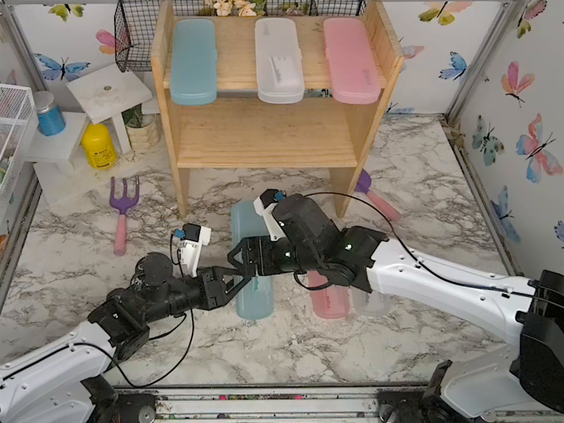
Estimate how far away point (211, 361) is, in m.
0.820
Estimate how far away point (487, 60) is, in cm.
108.7
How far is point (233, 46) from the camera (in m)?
0.761
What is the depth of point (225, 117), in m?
0.944
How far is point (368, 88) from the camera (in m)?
0.661
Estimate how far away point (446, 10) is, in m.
1.023
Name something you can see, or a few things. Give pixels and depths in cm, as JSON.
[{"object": "small potted plant", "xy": [142, 129], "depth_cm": 108.8}, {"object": "white small stool", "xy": [106, 92], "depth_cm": 97.0}, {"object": "aluminium base rail", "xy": [332, 415], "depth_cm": 76.3}, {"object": "yellow bottle", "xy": [100, 149], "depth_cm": 103.7}, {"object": "blue tin can", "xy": [51, 119], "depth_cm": 95.6}, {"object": "black wire basket", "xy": [135, 16], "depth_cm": 97.8}]
